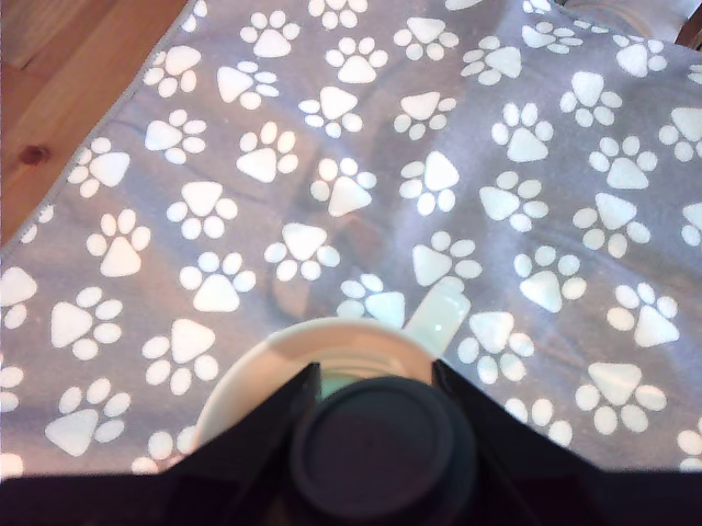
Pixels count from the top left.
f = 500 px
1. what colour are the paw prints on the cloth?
white
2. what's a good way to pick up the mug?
by its handle, keeping it upright
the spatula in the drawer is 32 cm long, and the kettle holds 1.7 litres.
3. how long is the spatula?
the spatula is 32 cm long.
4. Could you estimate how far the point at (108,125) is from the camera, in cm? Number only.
26
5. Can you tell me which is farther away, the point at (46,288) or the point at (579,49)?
point at (579,49)
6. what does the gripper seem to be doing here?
holding something dark and round over a mug
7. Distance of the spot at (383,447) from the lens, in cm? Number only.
8
